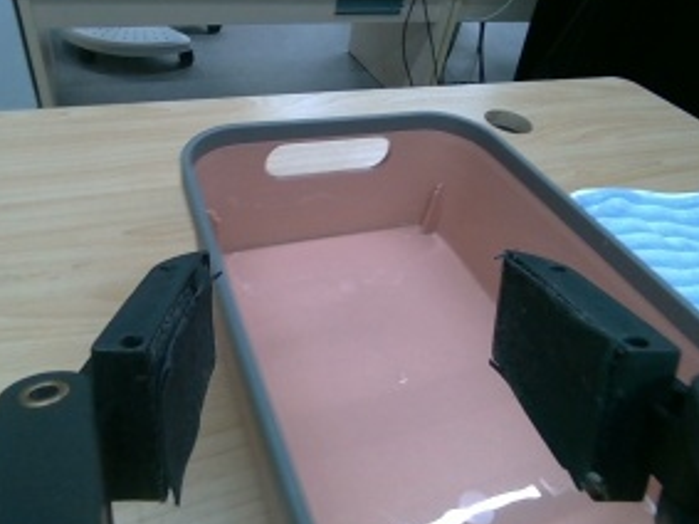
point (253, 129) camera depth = 301 millimeters
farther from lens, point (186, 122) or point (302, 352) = point (186, 122)
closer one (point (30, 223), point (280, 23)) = point (30, 223)
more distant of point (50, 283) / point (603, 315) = point (50, 283)
